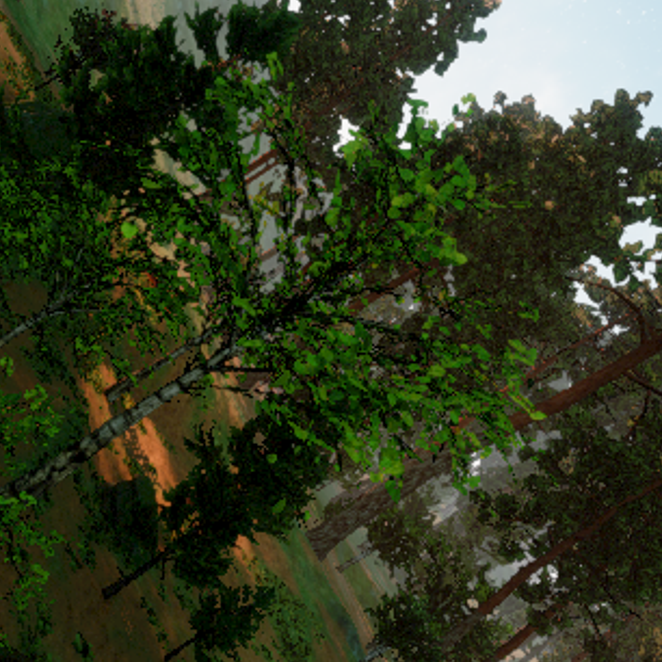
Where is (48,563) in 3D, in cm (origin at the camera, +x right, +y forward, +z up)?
(-720, 1729, -582)

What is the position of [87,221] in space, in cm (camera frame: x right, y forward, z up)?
(-619, 1668, 278)

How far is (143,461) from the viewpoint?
1148 inches

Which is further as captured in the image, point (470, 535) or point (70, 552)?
point (470, 535)

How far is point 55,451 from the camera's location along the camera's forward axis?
20.1m

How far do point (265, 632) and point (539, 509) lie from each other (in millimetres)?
19728

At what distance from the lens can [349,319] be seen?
16730 mm

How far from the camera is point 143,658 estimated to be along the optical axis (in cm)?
1960

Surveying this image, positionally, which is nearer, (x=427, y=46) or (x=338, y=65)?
(x=338, y=65)

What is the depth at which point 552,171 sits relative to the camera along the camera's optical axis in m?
53.0

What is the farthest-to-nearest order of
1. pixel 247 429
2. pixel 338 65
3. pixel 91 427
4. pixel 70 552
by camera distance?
pixel 338 65, pixel 247 429, pixel 91 427, pixel 70 552

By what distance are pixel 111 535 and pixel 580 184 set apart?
40.7 meters

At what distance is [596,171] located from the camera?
2026 inches

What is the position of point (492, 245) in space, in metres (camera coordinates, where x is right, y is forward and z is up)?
(11.76, 53.59, 6.67)

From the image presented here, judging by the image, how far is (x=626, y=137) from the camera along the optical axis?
175 feet

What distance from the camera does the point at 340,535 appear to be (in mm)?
45320

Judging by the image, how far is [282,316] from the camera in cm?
1588

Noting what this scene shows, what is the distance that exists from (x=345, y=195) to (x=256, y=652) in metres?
27.7

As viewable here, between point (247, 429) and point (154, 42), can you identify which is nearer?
point (154, 42)

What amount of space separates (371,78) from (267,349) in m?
38.8

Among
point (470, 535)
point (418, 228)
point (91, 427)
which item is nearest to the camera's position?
point (418, 228)

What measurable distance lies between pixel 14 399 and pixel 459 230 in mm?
40783

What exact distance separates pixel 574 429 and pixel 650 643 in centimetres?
2998
